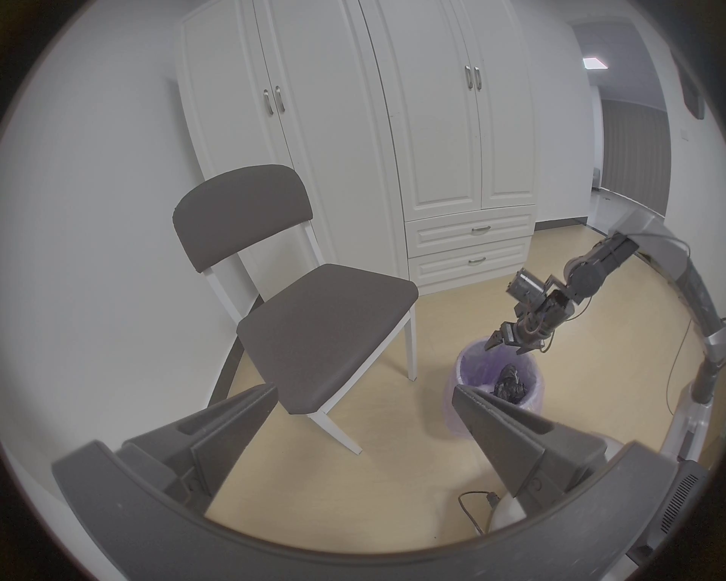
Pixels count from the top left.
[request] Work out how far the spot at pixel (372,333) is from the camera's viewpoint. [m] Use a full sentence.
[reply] The range from the camera to the spot at pixel (372,333) is 0.370 m.
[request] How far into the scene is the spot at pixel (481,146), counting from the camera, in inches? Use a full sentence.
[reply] The spot at pixel (481,146) lies at roughly 25.7 in from the camera.
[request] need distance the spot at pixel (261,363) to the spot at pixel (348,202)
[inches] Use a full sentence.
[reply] The vector from the spot at pixel (261,363) to the spot at pixel (348,202) has a length of 26.7 in.
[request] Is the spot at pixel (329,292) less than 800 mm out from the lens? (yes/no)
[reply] Yes
